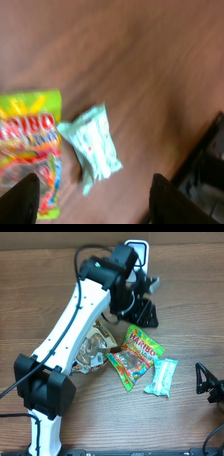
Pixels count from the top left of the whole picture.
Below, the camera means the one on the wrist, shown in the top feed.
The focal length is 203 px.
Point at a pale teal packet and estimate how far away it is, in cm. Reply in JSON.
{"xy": [93, 146], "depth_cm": 27.6}
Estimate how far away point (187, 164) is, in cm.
44.5
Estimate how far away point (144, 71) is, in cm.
35.7
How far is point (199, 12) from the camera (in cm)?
41.0
